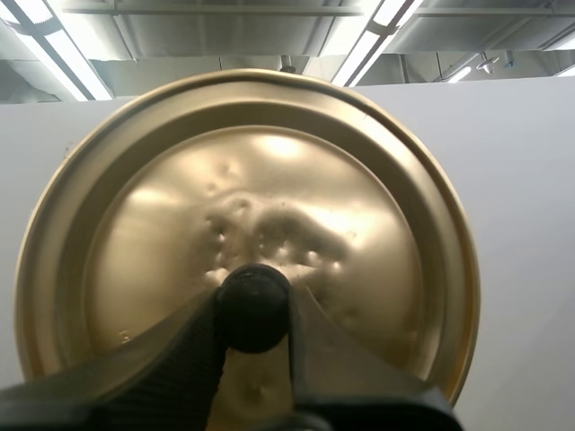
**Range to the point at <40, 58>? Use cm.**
201.9

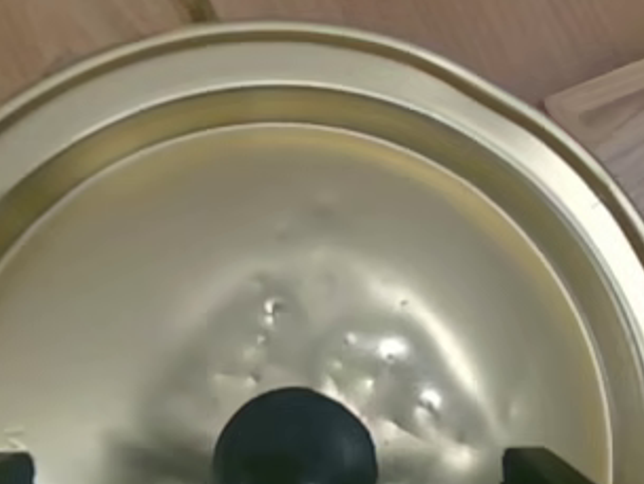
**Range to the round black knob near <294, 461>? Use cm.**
13.6

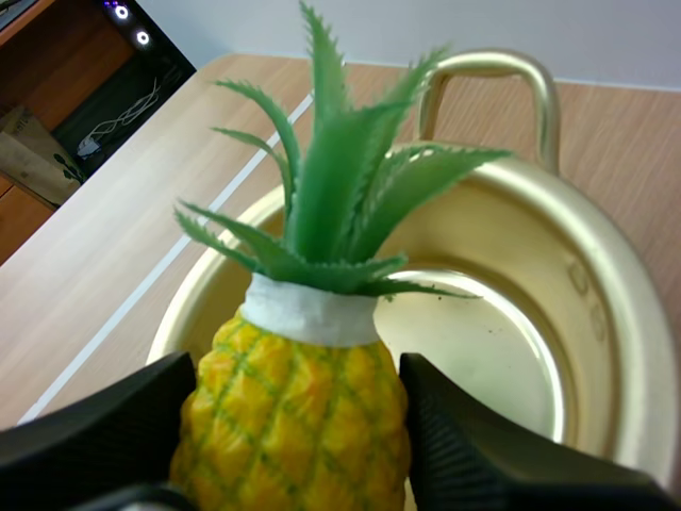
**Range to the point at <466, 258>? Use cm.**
18.6

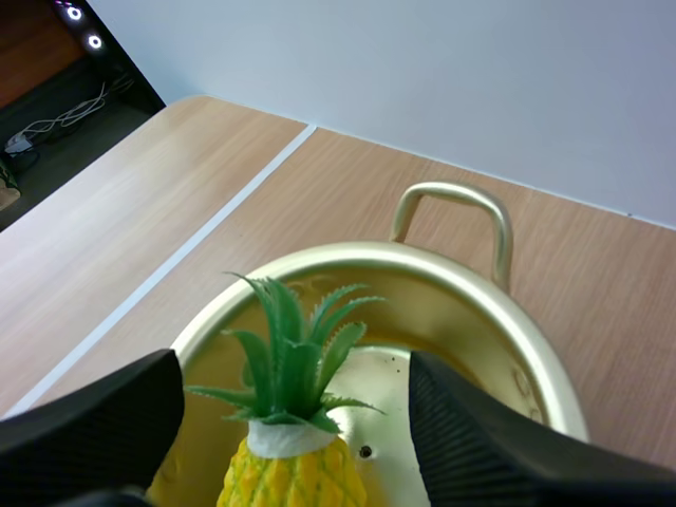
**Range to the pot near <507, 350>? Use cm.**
15.1

